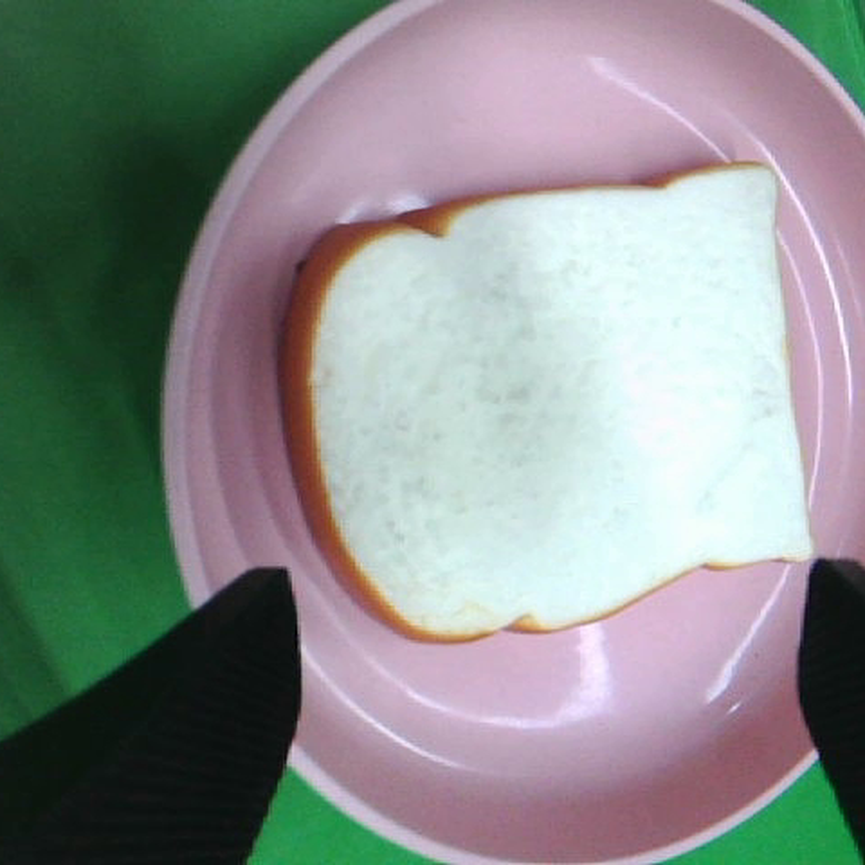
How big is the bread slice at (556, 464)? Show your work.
Physical size: about 9.9 cm
Edges: (520, 195), (577, 622)
Apparent size = sqrt((577 - 520)^2 + (622 - 195)^2) = 431 px
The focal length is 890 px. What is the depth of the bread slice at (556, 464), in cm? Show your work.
Distance = focal length * physical size / apparent size = 890 * 9.9 / 431 = 20.4 cm
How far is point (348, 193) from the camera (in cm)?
18.8
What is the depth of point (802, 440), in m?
0.265
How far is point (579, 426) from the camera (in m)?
0.206
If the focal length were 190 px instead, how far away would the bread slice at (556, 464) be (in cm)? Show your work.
Distance = focal length * physical size / apparent size = 190 * 9.9 / 431 = 4.4 cm
